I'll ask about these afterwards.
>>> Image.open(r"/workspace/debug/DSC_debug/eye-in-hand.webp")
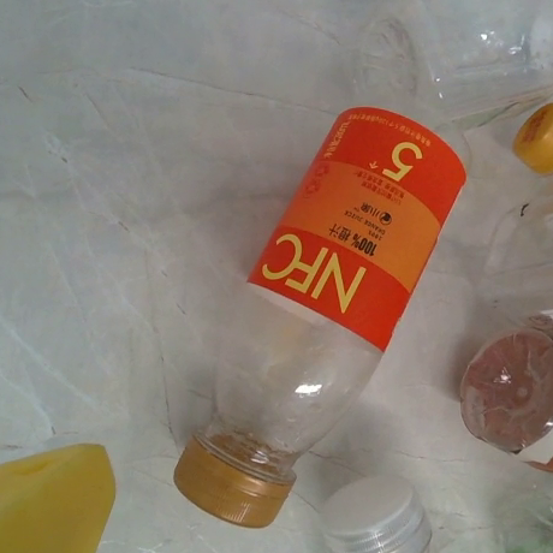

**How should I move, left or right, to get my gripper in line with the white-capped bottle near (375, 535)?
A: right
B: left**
A

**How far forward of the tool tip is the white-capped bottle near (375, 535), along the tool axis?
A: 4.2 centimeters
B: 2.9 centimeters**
A

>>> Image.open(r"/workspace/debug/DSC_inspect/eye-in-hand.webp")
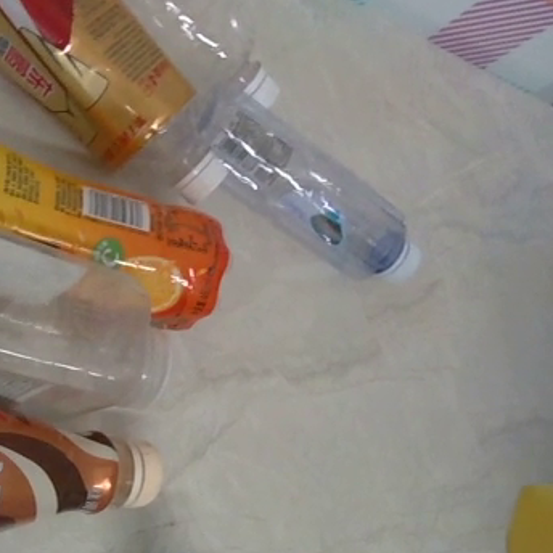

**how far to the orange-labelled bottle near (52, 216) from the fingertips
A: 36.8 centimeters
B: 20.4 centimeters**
B

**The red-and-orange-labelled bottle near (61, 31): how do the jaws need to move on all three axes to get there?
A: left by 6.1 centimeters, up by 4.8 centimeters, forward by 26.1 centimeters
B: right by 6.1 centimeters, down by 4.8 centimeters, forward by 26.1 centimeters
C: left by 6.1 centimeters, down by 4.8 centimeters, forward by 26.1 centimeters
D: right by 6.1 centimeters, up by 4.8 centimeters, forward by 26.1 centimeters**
A

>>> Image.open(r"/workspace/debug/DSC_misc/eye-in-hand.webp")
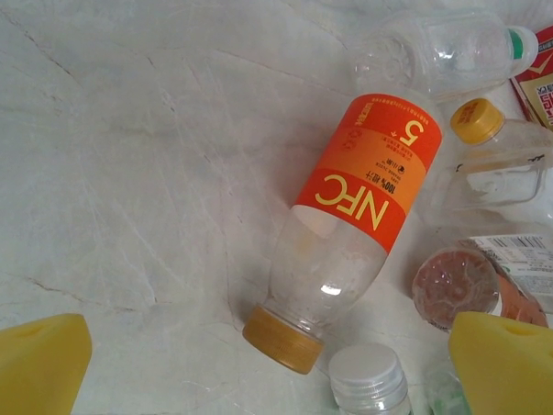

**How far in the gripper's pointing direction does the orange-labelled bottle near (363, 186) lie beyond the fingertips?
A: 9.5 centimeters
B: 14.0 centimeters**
A

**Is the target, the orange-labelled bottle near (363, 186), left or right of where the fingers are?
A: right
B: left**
A

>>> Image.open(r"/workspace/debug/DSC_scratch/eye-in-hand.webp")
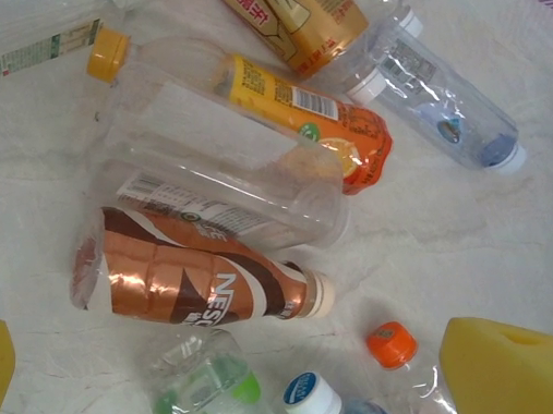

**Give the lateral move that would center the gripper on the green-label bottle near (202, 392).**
left by 1.1 centimeters

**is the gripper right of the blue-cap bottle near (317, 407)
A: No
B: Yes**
A

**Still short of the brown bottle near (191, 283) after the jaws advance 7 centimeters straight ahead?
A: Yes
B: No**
A

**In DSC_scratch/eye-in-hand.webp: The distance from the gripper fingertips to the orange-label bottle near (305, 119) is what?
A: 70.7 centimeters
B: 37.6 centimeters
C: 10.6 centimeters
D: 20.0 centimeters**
D

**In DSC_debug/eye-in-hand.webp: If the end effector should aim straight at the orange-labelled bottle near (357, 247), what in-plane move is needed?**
right by 0.4 centimeters, up by 1.7 centimeters

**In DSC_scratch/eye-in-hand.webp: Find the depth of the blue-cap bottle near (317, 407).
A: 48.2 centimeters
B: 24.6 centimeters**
B

